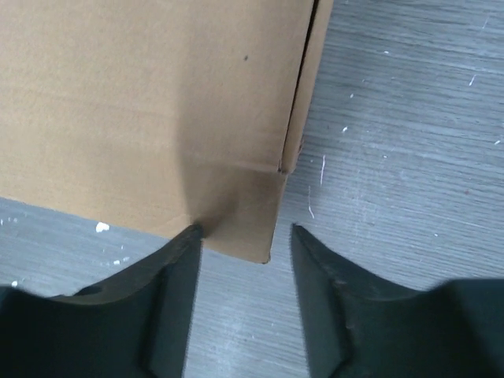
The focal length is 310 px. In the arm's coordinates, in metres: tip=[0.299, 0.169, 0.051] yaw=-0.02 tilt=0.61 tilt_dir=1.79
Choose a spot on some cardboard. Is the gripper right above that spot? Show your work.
Cardboard: pixel (153, 116)
Spot straight below the gripper: (243, 229)
Offset right in the picture ≈ -0.038 m
Offset up in the picture ≈ 0.053 m
Picture right, in the arm's axes = (cos(yaw), sin(yaw)) = (cos(-0.02), sin(-0.02)) = (1.000, -0.020)
Picture up, in the arm's axes = (-sin(yaw), cos(yaw)) = (0.020, 1.000)
Move = offset right × picture right + offset up × picture up = -0.038 × (1.000, -0.020) + 0.053 × (0.020, 1.000) = (-0.037, 0.054) m
Goal = tip + move = (0.299, 0.169) + (-0.037, 0.054) = (0.262, 0.223) m
Length of the move = √((-0.037)² + 0.054²) = 0.065 m
Lined up (within 0.02 m)? 0.065 ≥ 0.02, so no
